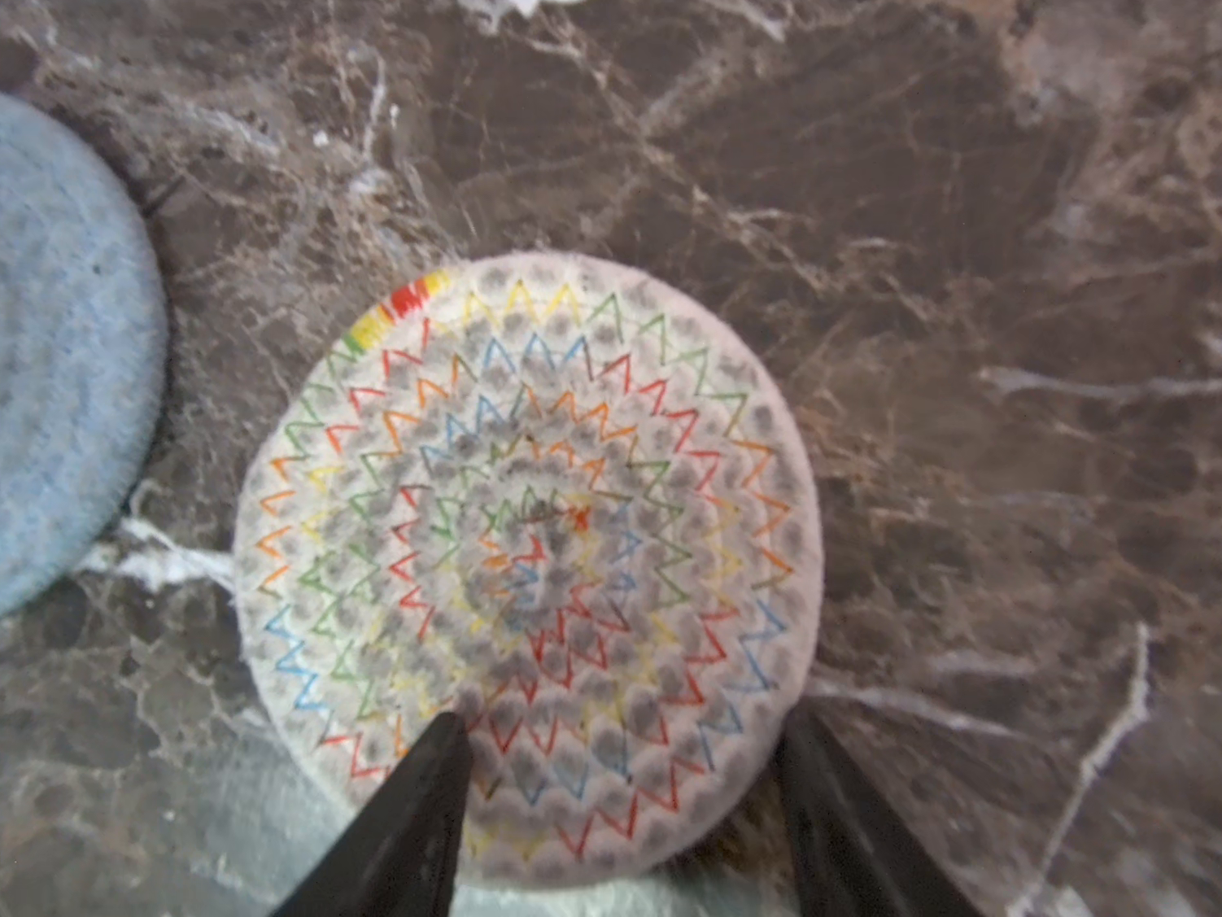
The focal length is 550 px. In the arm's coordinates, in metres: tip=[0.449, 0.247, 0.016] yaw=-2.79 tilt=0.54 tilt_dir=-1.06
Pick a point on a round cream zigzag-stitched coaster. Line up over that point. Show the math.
Round cream zigzag-stitched coaster: at (530, 521)
Going straight down, the gripper lands at: (614, 741)
Offset right in the picture ≈ -0.015 m
Offset up in the picture ≈ 0.035 m
Picture right, in the arm's axes = (cos(yaw), sin(yaw)) = (cos(-2.79), sin(-2.79)) = (-0.939, -0.344)
Picture up, in the arm's axes = (-sin(yaw), cos(yaw)) = (0.344, -0.939)
Move = offset right × picture right + offset up × picture up = -0.015 × (-0.939, -0.344) + 0.035 × (0.344, -0.939) = (0.026, -0.028) m
Goal = tip + move = (0.449, 0.247) + (0.026, -0.028) = (0.475, 0.219) m
Distance to move = √(0.026² + (-0.028)²) = 0.038 m
Lined up already (within 0.02 m)? 0.038 ≥ 0.02, so no
